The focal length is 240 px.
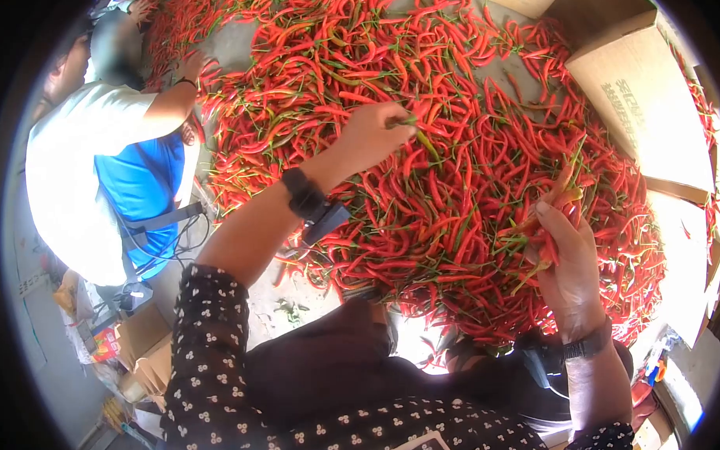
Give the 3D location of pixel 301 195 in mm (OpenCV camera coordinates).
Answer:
(-63, -32, 252)

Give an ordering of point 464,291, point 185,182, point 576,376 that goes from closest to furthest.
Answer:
point 576,376 → point 464,291 → point 185,182

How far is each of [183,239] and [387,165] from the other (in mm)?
556

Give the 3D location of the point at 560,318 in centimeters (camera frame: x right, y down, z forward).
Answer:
(18.4, 8.3, 15.2)

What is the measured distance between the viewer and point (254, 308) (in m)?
0.594

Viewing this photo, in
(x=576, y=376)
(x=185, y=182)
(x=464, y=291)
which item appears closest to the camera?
(x=576, y=376)

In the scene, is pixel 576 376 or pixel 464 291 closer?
pixel 576 376

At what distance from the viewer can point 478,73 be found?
35.6 centimetres

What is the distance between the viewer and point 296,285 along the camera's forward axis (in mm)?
544

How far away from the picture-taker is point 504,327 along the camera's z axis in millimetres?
368

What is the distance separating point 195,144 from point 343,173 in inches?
20.17

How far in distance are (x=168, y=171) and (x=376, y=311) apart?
0.588 meters

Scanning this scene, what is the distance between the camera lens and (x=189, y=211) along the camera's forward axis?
18.56 inches

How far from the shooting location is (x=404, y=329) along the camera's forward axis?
1.686 feet

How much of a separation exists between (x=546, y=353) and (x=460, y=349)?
0.367 metres

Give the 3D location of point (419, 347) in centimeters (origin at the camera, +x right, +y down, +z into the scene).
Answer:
(14.2, 29.7, 51.7)

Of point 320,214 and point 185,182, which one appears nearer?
point 320,214

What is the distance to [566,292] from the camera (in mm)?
141

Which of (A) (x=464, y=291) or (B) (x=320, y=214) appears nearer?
(B) (x=320, y=214)

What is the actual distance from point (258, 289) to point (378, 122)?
0.508 meters

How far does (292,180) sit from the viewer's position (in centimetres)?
25.2

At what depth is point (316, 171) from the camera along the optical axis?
26.2 centimetres

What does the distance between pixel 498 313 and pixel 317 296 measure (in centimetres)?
39.6
